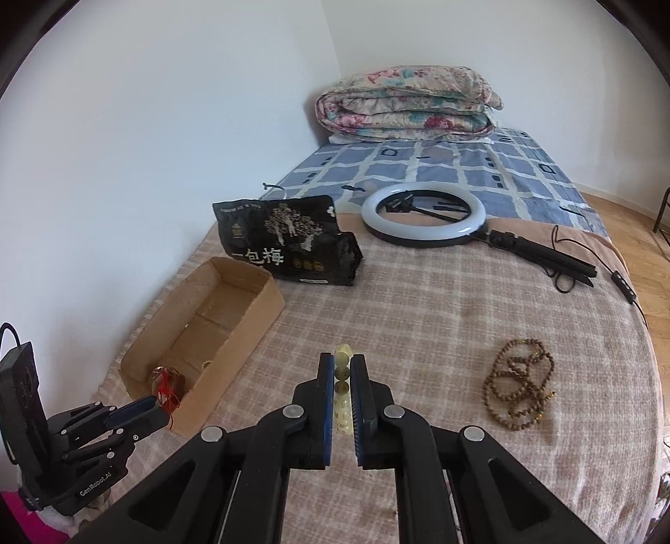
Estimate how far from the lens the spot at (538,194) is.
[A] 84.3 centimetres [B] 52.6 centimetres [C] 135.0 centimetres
[B] 52.6 centimetres
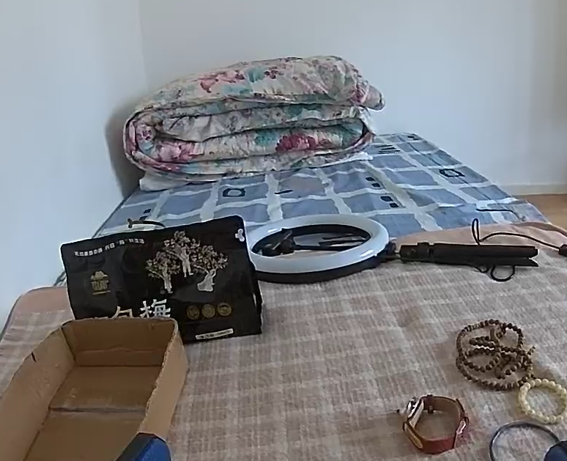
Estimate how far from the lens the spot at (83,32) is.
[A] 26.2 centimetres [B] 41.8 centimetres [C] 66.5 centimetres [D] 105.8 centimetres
[D] 105.8 centimetres
